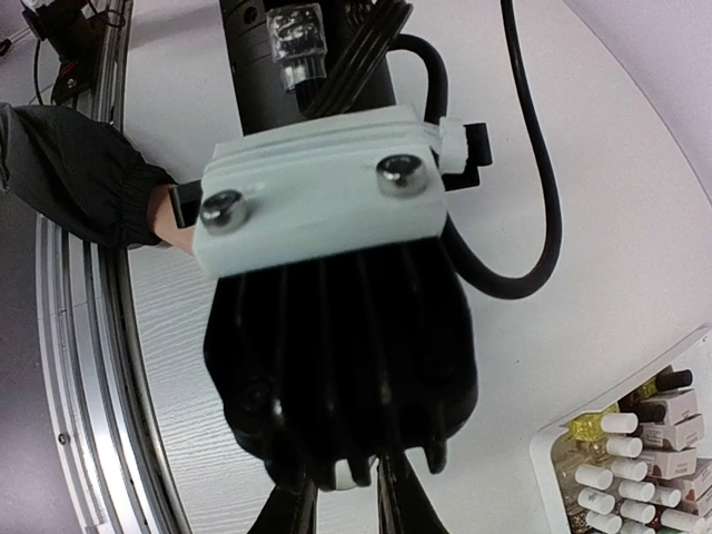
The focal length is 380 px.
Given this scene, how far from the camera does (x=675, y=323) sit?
30.8 centimetres

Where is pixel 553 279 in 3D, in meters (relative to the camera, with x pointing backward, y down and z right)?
(-0.323, 0.011, 0.192)

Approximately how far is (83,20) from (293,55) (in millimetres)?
526

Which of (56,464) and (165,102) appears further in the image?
(165,102)

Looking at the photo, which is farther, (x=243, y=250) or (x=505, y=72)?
(x=505, y=72)

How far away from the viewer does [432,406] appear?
0.04m

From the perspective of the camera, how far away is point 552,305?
1.035 feet

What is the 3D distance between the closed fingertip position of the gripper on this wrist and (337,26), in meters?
0.13

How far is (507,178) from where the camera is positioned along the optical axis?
35.6 centimetres

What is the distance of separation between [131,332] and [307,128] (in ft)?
1.02

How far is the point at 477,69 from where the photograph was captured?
406mm

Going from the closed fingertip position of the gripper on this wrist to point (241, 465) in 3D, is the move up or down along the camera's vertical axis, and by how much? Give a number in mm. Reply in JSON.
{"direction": "down", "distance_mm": 108}

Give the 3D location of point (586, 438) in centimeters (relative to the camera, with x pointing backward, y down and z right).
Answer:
(-25.3, 14.2, 19.8)

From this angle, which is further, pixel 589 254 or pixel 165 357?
pixel 589 254

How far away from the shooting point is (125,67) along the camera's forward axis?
0.41 metres

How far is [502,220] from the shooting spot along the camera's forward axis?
341 mm

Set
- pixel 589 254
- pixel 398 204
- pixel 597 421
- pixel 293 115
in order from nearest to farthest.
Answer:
pixel 398 204 < pixel 293 115 < pixel 597 421 < pixel 589 254

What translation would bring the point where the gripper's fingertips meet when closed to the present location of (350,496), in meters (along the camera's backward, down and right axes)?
(-0.173, 0.129, 0.003)

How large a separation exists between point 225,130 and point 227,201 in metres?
0.37

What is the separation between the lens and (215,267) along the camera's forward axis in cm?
5.0

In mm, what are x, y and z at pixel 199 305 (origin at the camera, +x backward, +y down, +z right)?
(-315, 32, -129)

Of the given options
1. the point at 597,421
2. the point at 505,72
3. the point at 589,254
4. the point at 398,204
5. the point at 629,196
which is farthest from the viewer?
the point at 505,72

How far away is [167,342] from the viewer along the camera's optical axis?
305 mm

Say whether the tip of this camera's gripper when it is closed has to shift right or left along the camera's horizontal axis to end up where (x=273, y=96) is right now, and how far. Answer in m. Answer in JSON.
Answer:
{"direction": "left", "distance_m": 0.022}

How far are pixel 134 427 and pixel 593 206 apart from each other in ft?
1.63

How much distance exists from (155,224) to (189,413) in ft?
0.53
